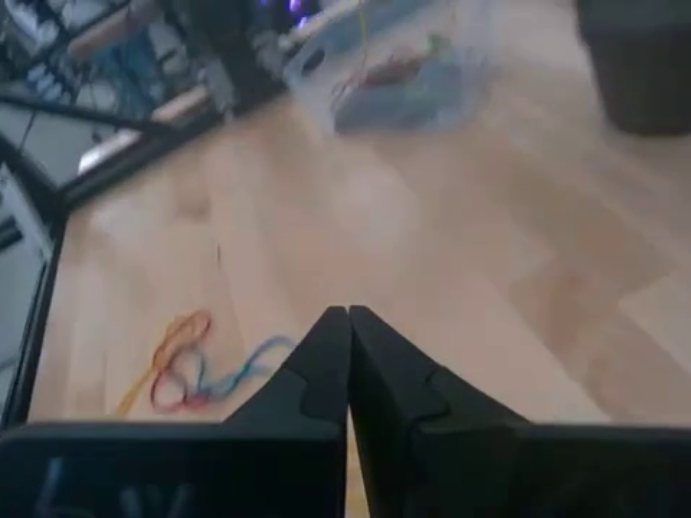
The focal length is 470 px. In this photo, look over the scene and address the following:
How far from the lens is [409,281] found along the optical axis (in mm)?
365

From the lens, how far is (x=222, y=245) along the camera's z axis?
0.481 m

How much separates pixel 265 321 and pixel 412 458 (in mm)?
335

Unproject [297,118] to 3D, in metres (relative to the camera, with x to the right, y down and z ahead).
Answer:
(-0.064, -0.182, 0.599)

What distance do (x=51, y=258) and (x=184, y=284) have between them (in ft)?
0.919

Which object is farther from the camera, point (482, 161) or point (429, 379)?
point (482, 161)

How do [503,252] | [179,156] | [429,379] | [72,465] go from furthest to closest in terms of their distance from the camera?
[179,156], [503,252], [429,379], [72,465]

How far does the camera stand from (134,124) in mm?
635

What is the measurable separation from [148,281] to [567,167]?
0.412m

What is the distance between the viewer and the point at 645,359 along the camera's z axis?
272 mm

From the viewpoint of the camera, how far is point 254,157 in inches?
22.61

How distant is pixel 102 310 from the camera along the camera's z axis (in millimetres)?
482

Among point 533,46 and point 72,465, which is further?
point 533,46

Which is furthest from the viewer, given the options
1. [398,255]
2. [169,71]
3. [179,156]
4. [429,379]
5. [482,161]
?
[169,71]

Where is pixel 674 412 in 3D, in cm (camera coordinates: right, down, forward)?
(16.5, 7.7, 25.1)

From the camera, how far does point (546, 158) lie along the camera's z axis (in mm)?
397

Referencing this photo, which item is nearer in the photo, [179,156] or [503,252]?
[503,252]

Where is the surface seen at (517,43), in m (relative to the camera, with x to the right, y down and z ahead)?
(0.185, -0.234, 0.523)

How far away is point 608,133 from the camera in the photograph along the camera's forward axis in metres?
0.392

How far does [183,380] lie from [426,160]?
297 millimetres

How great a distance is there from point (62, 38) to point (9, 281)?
1.497 metres

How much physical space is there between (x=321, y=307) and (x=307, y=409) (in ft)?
1.038

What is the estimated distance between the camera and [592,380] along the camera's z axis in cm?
27.4
